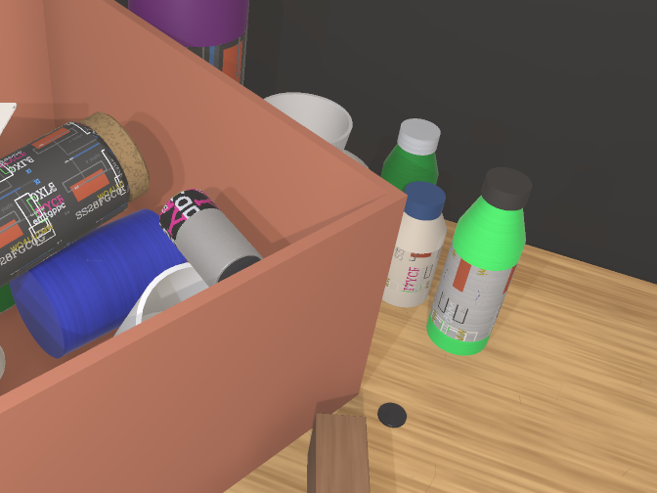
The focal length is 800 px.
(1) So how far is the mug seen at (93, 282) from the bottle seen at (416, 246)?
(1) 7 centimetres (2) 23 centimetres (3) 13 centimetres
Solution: (2)
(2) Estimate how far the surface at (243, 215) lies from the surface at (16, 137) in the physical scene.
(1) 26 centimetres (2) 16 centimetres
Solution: (1)
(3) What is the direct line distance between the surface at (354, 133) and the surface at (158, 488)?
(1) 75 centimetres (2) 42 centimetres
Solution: (1)
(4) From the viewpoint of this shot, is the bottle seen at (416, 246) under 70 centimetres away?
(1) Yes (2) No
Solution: (1)
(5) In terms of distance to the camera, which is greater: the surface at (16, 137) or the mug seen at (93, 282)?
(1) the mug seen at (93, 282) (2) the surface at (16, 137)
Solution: (2)
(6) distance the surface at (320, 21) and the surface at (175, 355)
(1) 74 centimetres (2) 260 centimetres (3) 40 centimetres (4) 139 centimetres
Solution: (1)
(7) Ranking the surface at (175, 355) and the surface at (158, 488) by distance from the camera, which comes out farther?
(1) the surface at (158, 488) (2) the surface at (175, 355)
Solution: (1)
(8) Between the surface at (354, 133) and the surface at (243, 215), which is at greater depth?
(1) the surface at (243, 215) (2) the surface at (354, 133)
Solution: (2)
